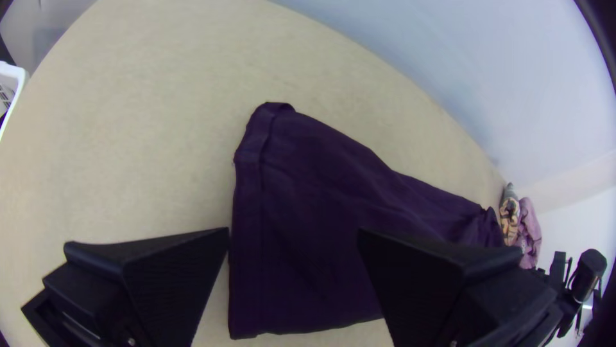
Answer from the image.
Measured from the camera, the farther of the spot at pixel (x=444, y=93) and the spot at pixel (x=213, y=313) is the spot at pixel (x=444, y=93).
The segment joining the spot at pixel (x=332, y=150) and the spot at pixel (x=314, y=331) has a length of 159 millimeters.
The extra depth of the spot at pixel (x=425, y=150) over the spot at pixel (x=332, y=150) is 104 millimeters.
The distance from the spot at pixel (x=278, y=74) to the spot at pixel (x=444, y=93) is 365 millimeters.
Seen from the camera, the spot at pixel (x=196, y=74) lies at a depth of 177 millimeters.
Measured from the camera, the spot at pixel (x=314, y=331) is 159 millimeters away.
